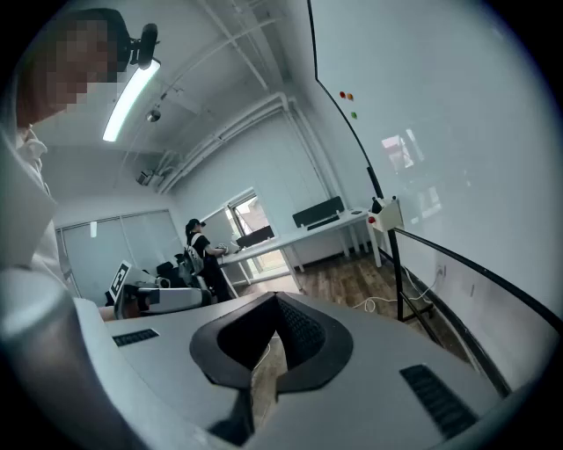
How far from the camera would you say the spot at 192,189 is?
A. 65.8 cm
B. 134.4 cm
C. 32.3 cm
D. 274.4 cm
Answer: D
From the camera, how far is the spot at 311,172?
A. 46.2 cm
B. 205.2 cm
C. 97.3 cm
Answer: B
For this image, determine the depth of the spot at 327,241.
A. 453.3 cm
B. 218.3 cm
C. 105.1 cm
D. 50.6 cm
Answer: B
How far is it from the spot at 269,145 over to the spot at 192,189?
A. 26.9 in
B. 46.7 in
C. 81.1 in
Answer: C
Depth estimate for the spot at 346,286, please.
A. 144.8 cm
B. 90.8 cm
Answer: A
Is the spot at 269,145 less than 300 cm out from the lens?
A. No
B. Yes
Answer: B
